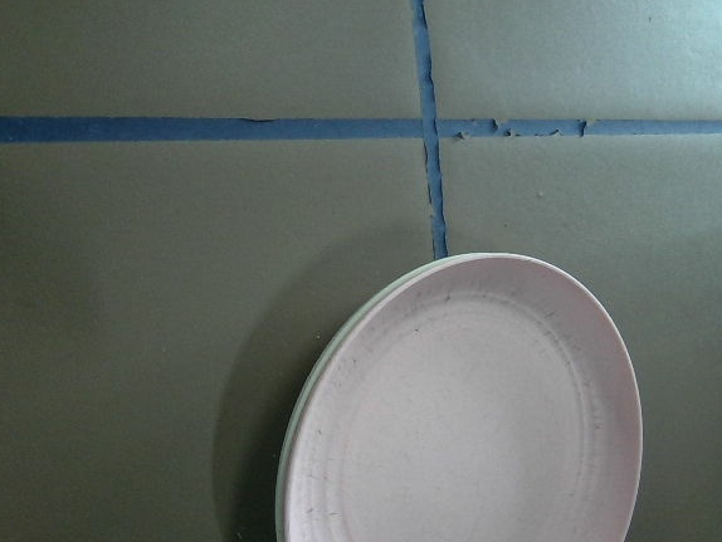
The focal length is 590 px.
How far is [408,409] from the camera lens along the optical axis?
11.78 inches

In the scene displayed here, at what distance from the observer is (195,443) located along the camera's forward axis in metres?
0.26

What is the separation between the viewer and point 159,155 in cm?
25.3

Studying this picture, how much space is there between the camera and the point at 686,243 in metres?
0.44

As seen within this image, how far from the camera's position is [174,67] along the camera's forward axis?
0.26m

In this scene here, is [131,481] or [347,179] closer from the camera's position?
[131,481]

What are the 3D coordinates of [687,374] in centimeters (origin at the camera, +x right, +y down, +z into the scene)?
(25.2, 8.0, 44.4)

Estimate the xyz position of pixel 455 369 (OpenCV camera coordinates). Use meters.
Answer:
(0.051, 0.053, 0.312)

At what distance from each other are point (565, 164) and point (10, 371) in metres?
0.32

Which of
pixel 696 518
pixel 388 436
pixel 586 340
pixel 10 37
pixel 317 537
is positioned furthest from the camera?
pixel 696 518

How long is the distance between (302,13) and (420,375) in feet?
0.62

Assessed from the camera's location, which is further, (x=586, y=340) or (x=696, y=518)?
(x=696, y=518)

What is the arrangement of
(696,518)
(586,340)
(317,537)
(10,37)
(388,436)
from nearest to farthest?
(10,37) < (317,537) < (388,436) < (586,340) < (696,518)

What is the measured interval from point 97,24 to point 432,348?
21.0 centimetres

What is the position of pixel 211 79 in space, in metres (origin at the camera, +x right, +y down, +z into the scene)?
(-0.066, -0.085, 0.263)

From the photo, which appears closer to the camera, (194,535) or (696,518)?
(194,535)

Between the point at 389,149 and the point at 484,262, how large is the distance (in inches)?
3.10

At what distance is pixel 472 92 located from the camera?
335mm

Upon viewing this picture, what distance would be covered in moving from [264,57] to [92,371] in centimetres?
15.9

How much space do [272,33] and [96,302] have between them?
0.14 metres

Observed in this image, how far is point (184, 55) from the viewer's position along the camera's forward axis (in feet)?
0.84

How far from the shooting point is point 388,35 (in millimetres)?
308

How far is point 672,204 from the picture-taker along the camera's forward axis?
430 mm
